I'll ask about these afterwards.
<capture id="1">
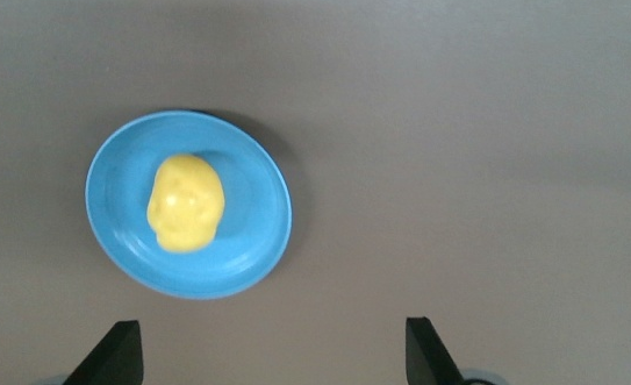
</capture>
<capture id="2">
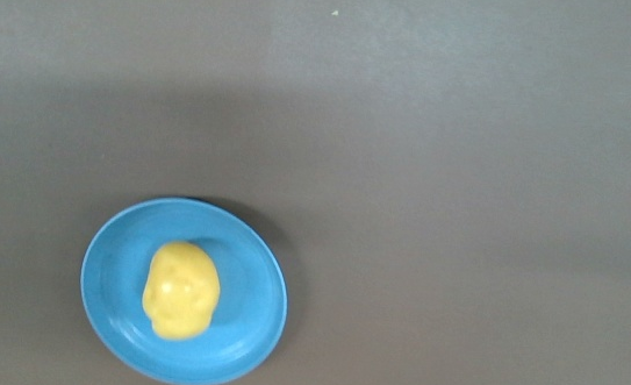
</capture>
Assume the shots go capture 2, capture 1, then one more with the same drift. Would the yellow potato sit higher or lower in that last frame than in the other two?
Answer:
higher
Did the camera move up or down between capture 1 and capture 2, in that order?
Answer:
up
